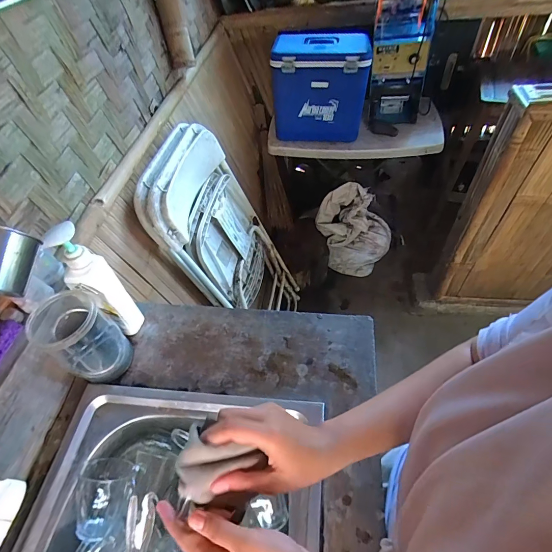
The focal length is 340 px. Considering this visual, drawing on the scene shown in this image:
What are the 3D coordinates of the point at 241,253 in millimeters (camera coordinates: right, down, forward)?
(-118, -75, 1145)

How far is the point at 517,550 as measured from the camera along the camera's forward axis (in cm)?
16.1

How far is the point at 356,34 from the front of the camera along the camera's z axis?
1256mm

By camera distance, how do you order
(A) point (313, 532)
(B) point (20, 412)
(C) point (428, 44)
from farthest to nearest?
(C) point (428, 44) > (B) point (20, 412) > (A) point (313, 532)

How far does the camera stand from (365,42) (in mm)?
1227

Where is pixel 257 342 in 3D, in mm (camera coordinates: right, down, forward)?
(-32, 120, 607)

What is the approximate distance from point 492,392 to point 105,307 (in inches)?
22.77

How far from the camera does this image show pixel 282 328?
0.62 m

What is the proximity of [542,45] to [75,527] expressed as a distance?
258.7 cm

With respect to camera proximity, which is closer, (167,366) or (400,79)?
(167,366)

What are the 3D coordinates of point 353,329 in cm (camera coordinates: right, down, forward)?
(13.8, 9.5, 60.7)

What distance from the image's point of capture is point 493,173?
1.02m

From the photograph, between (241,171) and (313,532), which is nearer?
(313,532)

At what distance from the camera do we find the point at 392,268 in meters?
1.88

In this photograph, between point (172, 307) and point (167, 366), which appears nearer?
point (167, 366)

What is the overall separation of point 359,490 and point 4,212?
70.2 centimetres

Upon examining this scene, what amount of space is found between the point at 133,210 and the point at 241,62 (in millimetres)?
1147

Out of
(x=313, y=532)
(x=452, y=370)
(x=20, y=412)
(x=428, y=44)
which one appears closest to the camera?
(x=452, y=370)

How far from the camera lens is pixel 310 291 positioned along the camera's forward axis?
1.70 meters

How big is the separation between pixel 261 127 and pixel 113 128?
3.291ft

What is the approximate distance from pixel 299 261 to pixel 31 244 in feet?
4.21

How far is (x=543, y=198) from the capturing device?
1.07 m

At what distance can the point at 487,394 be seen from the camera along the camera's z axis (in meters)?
0.22
